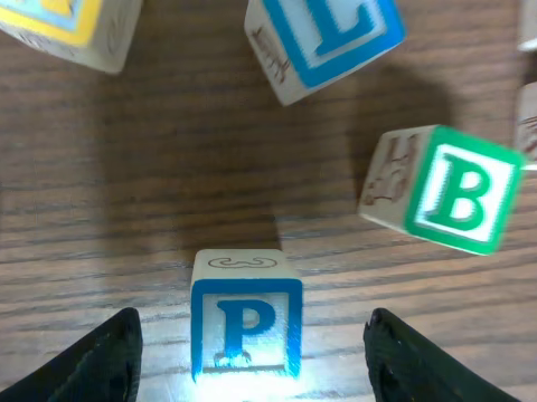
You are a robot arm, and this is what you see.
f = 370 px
Prompt: Turn the image upside down: which of the yellow-faced cube at (81, 29) or the block at (443, 180) would now appear lower?
Response: the yellow-faced cube

Prompt: If I flick the block at (443, 180) sideways toward whichever left-or-right border of the image is closest, does it go right or left?
Response: right

Prompt: To check whether a tray fits between them, you run a ruler from the yellow-faced cube at (81, 29) toward the block at (443, 180). Which way in the picture does it point, left or right?
Response: right

Prompt: If something struck the yellow-faced cube at (81, 29) on its left as seen in the photo, would the yellow-faced cube at (81, 29) move toward the middle or the edge of the frame?
Response: the middle

